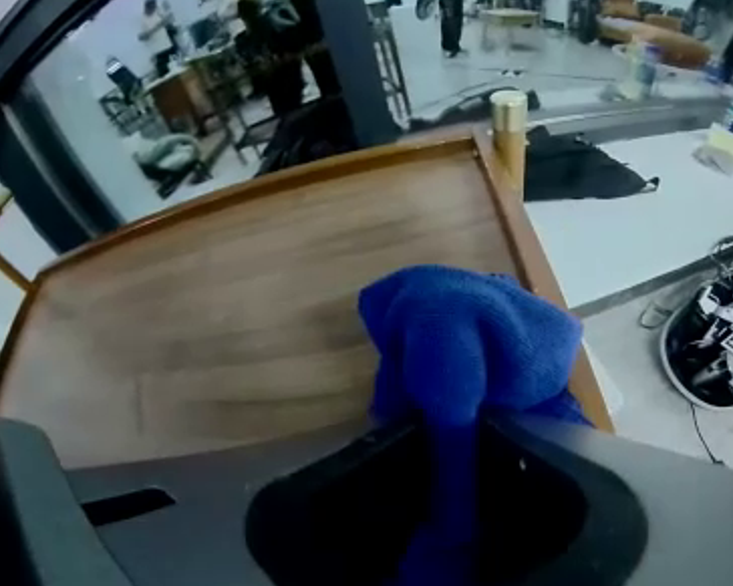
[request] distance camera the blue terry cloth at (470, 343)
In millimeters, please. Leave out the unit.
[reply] 95
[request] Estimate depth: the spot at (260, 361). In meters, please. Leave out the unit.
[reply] 0.168
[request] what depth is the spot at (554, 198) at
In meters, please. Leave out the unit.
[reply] 0.504
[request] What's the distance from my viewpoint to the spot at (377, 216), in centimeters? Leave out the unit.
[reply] 19.6
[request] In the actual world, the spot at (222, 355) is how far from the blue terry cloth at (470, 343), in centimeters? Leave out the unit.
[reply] 14.7
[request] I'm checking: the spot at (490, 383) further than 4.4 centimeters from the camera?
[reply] Yes
